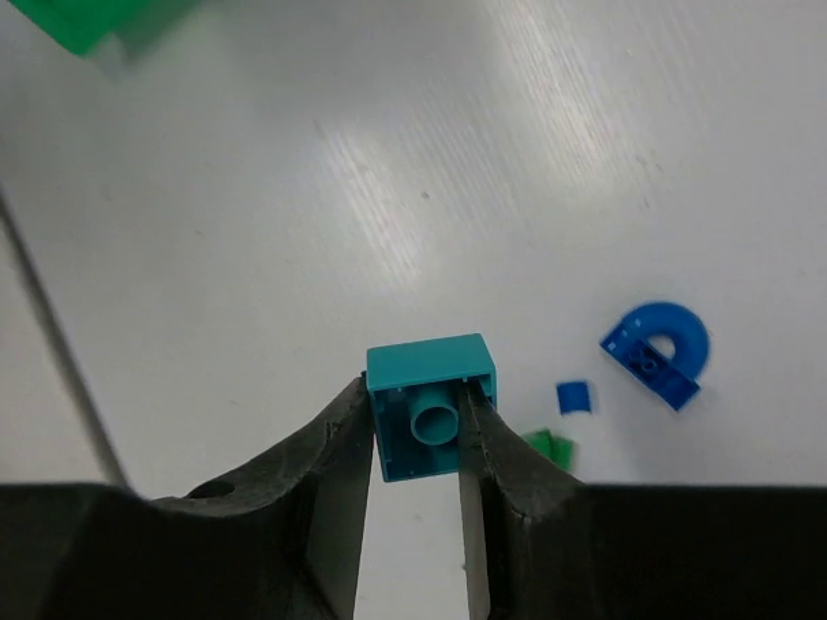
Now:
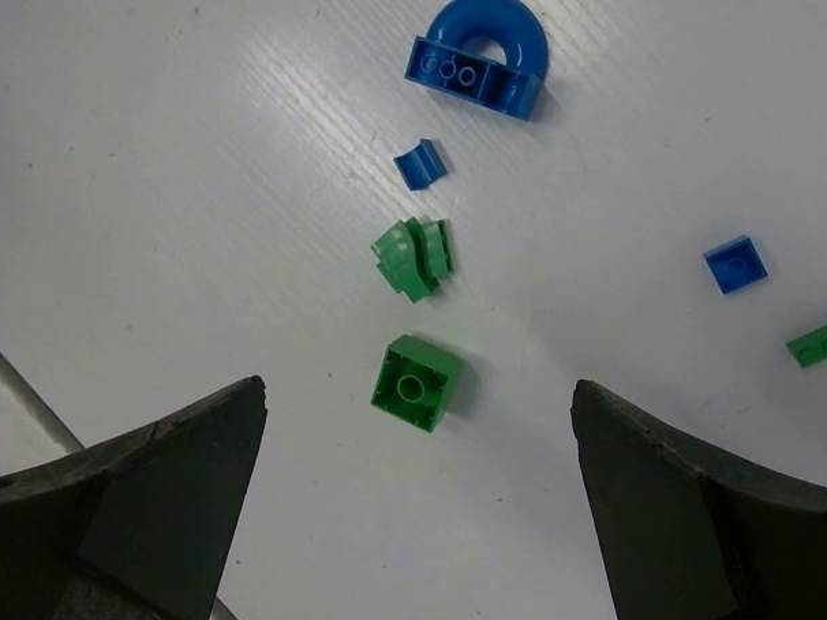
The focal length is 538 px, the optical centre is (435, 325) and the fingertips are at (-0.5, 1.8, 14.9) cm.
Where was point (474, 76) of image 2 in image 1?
[655, 368]
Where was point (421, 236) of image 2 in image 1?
[554, 445]
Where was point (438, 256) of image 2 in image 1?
[563, 461]
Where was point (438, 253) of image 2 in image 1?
[564, 460]
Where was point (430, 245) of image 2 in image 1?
[560, 453]
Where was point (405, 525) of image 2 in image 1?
out of view
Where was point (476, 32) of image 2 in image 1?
[663, 331]
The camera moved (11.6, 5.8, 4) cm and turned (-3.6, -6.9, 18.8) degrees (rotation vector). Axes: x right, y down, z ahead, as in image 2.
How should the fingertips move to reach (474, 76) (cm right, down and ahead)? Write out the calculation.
In image 1: (655, 368)
Lens distortion: small
With the camera's turn undone = (655, 368) rotated by (3.6, 6.9, -18.8) degrees = (731, 248)
Shift in x = 731 - 474 = 257 px
Pixels from centre = 731 - 435 = 296 px
Depth = (focal length * move right - pixels from centre * move ahead) / shift = (538 * 11.6 - 296 * 4) / 257 = (6240.8 - 1184) / 257 = 5056.8 / 257 = 19.7 cm
Right of the camera = (x - centre x) * depth / focal length = (474 - 435) * 19.7 / 538 = 1.4 cm
Down from the camera = (y - centre y) * depth / focal length = (76 - 325) * 19.7 / 538 = -9.1 cm
Offset = (right, down, depth) - fingertips = (1.4, -9.1, 19.7) - (-0.5, 1.8, 14.9) = (1.9, -10.9, 4.8) cm
Between the fingers? no
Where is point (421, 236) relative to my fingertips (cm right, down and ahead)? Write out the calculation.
In image 1: (554, 445)
Lens distortion: small
With the camera's turn undone = (554, 445) rotated by (3.6, 6.9, -18.8) degrees = (650, 358)
Shift in x = 650 - 421 = 229 px
Pixels from centre = 650 - 435 = 215 px
Depth = (focal length * move right - pixels from centre * move ahead) / shift = (538 * 11.6 - 215 * 4) / 229 = (6240.8 - 860) / 229 = 5380.8 / 229 = 23.5 cm
Right of the camera = (x - centre x) * depth / focal length = (421 - 435) * 23.5 / 538 = -0.6 cm
Down from the camera = (y - centre y) * depth / focal length = (236 - 325) * 23.5 / 538 = -3.9 cm
Offset = (right, down, depth) - fingertips = (-0.6, -3.9, 23.5) - (-0.5, 1.8, 14.9) = (-0.1, -5.7, 8.6) cm
Between the fingers? no
